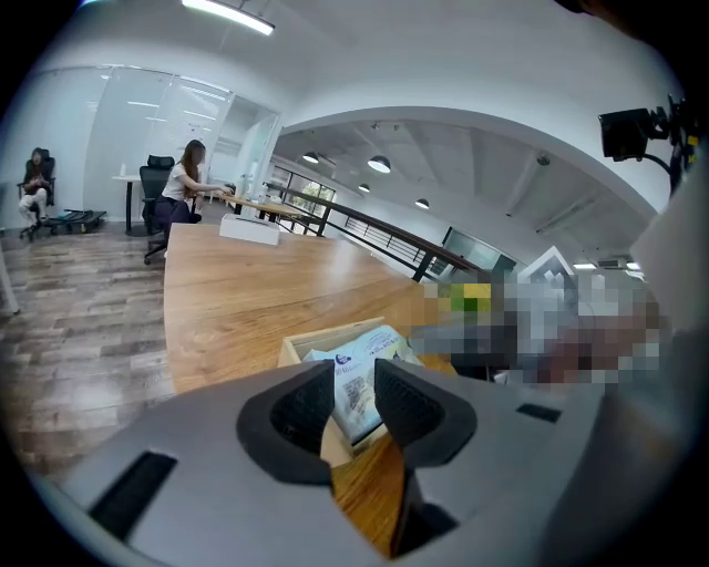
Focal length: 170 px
Which is nearer to the camera, would you say: the point at <284, 254> or the point at <492, 261>? Return JSON.
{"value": "point at <284, 254>"}
Quick one: depth of the point at <267, 143> (meters)? No need to be exact. Return JSON.
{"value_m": 2.3}
For this image, is the point at <418, 157> less than 2 m away from the camera? Return JSON.
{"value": false}
Distance, the point at <492, 261> to the point at <284, 254> (meters)? No need to be exact. Return JSON.
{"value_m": 7.0}
closer to camera: the point at <291, 290> or the point at <347, 137>? Return JSON.
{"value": "point at <291, 290>"}
distance the point at <258, 207> and the point at <291, 290>
(Unit: meters) No need to be exact. Return JSON.
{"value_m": 1.4}
